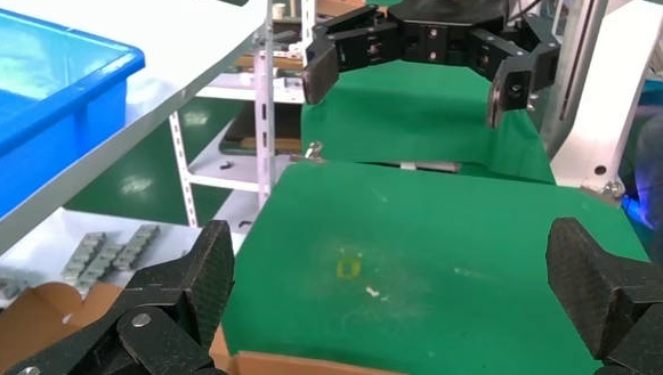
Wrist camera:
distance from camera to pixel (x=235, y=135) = 204 cm.
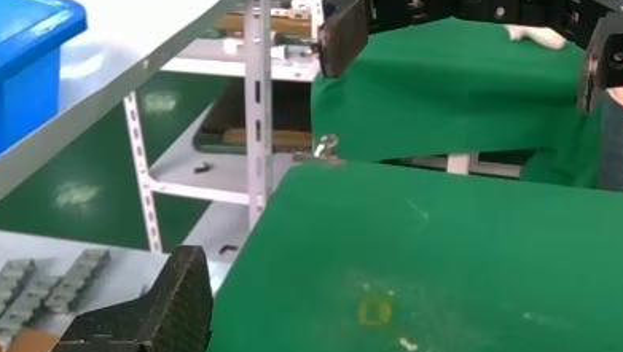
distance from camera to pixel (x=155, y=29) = 58 cm.
